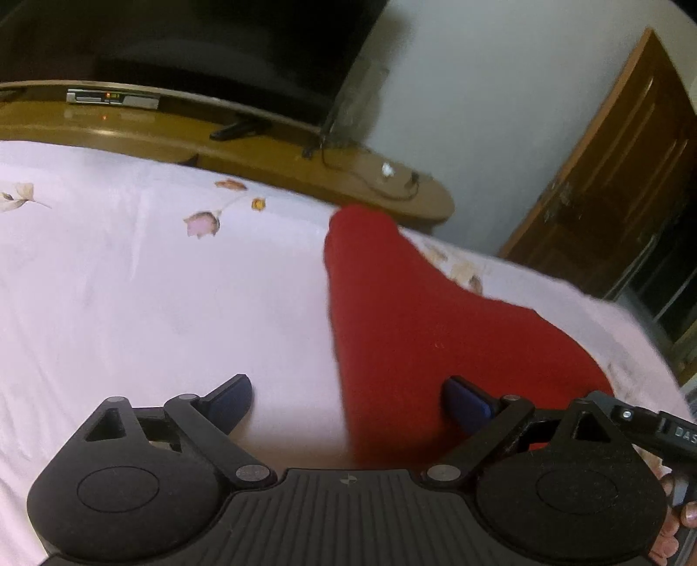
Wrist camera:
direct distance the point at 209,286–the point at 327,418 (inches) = 4.1
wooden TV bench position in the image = 262,153
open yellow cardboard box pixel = Open yellow cardboard box not visible
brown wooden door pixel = 610,174
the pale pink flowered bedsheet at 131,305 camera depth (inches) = 5.9
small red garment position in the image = 418,322
